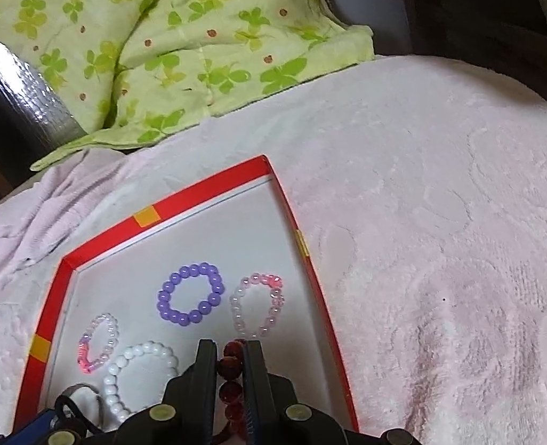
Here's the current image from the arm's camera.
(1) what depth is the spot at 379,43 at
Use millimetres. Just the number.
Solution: 818
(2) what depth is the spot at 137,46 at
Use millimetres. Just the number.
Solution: 653
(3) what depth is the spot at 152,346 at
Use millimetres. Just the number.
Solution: 216
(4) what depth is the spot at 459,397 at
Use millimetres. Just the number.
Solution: 136
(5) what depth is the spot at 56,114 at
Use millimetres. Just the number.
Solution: 802
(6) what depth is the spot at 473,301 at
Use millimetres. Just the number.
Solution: 175
